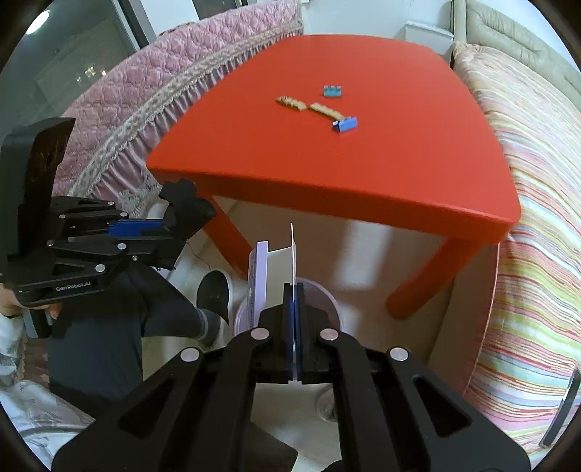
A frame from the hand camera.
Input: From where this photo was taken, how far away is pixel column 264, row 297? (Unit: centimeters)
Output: Approximately 13.3 cm.
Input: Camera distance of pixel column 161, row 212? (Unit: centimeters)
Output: The depth is 51.2 cm.
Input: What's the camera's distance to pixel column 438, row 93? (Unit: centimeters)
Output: Depth: 25.9 cm.
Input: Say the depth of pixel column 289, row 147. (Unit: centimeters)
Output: It's 23.0 cm away.
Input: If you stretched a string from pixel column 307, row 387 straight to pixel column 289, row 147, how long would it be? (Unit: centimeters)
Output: It's about 56.5 cm.
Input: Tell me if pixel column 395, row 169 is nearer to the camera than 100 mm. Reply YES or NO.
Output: NO.
